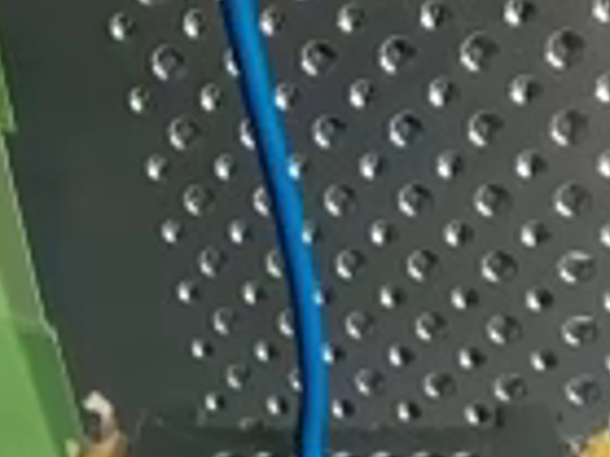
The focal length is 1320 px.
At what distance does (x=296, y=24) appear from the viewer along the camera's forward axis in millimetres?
324

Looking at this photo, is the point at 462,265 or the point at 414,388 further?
the point at 414,388

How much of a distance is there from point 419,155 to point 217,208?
60 mm

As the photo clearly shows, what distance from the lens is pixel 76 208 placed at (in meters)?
0.373

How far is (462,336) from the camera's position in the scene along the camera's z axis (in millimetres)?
361

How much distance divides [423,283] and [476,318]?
0.017 metres

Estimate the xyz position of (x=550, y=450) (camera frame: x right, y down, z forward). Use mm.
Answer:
(23, 21, 122)

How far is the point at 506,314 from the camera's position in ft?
1.158

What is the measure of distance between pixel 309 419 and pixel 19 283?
11.16 inches

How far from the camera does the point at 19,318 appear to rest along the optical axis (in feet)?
1.315

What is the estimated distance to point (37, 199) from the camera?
1.228ft

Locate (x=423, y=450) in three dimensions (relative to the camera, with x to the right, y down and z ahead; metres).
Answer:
(0.011, 0.021, 0.122)

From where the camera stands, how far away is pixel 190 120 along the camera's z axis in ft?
1.139

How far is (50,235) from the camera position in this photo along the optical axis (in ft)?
1.245

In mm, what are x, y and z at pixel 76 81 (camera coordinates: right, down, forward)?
(-60, -38, 350)

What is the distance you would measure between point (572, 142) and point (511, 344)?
6.4 centimetres

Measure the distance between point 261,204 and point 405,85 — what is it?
58mm

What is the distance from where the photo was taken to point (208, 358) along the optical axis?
0.389 m

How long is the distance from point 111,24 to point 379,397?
0.424ft
